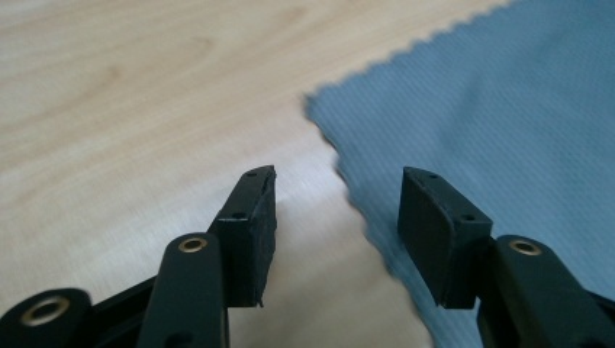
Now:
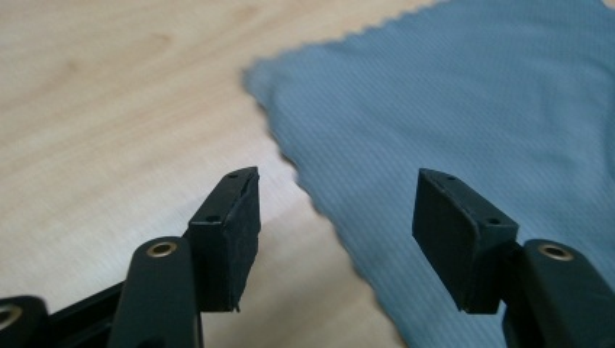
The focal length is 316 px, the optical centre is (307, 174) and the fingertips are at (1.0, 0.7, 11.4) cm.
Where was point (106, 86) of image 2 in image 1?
[146, 93]
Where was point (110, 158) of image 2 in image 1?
[148, 172]
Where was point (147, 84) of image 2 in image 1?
[187, 92]
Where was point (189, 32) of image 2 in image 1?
[232, 36]
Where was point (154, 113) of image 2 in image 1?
[194, 124]
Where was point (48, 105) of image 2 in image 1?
[89, 112]
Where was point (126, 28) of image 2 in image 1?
[169, 31]
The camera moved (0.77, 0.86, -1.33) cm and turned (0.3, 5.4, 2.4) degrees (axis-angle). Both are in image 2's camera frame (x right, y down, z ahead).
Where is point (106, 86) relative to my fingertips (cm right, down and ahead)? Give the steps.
Same point in image 1: (146, 93)
Lens distortion: small
Corrected for the turn = (146, 93) rotated by (-0.3, -5.4, -2.4) degrees = (103, 98)
Disparity in y = 98 - 86 = 12 px
Pixels from centre = 98 - 174 = -76 px
Depth = (focal length × move down - pixels from centre × move ahead) / disparity = (316 × 0.86 - (-76) × (-1.33)) / 12 = (271.76 - 101.08) / 12 = 170.68 / 12 = 14.2 cm
Right of the camera = (x - centre x) × depth / focal length = (106 - 307) × 14.2 / 316 = -9.0 cm
Down from the camera = (y - centre y) × depth / focal length = (86 - 174) × 14.2 / 316 = -4.0 cm
From the fingertips = (right, down, depth) - fingertips = (-9.0, -4.0, 14.2) - (1.0, 0.7, 11.4) = (-10.0, -4.7, 2.8) cm
Between the fingers? no
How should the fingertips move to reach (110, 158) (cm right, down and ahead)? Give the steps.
Same point in image 1: (148, 172)
Lens distortion: small
Corrected for the turn = (148, 172) rotated by (-0.3, -5.4, -2.4) degrees = (109, 181)
Disparity in y = 181 - 158 = 23 px
Pixels from centre = 181 - 174 = 7 px
Depth = (focal length × move down - pixels from centre × move ahead) / disparity = (316 × 0.86 - 7 × (-1.33)) / 23 = (271.76 - (-9.31)) / 23 = 281.07 / 23 = 12.2 cm
Right of the camera = (x - centre x) × depth / focal length = (110 - 307) × 12.2 / 316 = -7.6 cm
Down from the camera = (y - centre y) × depth / focal length = (158 - 174) × 12.2 / 316 = -0.6 cm
From the fingertips = (right, down, depth) - fingertips = (-7.6, -0.6, 12.2) - (1.0, 0.7, 11.4) = (-8.6, -1.3, 0.8) cm
Between the fingers? no
